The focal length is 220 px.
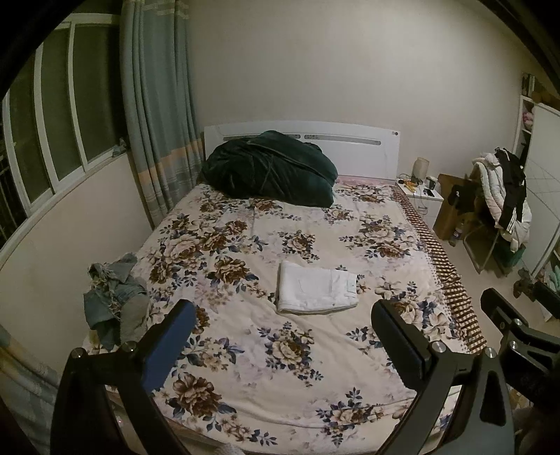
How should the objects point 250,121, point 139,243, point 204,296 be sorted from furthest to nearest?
1. point 250,121
2. point 139,243
3. point 204,296

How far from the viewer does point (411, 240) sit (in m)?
1.051

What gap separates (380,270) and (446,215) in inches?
56.67

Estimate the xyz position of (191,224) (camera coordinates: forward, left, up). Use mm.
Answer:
(1163, 520, 79)

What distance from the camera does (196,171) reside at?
1.780m

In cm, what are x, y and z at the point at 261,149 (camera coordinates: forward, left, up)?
(135.0, 14.1, 59.2)

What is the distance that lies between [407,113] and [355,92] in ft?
1.707

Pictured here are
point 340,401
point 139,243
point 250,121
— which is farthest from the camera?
point 250,121

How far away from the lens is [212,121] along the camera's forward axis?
1669 mm

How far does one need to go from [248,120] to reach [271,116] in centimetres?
20.5

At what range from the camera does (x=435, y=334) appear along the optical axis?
0.605 m

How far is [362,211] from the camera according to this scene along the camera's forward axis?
1290 mm

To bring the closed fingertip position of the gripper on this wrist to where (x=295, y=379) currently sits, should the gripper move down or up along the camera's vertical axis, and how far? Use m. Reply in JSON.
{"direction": "down", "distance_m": 0.395}

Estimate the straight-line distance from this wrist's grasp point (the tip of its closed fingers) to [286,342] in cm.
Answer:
61.1

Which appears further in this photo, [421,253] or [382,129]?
[382,129]

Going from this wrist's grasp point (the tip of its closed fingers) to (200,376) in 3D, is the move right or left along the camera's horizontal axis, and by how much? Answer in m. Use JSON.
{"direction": "left", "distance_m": 0.263}

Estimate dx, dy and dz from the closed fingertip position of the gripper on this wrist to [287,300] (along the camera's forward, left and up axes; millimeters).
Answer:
(628, -18, -188)

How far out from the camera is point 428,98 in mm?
1301

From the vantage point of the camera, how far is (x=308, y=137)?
167.4cm

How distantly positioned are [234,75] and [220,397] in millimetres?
2074

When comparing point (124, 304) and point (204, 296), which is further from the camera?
point (204, 296)

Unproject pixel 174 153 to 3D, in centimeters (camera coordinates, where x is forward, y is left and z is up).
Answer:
(144.3, 84.3, 66.7)

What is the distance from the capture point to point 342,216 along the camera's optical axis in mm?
1248

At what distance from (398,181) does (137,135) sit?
2.113 metres

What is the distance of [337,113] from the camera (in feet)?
5.093

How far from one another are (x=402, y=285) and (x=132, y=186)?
1.640 m

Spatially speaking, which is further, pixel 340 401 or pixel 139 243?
pixel 139 243
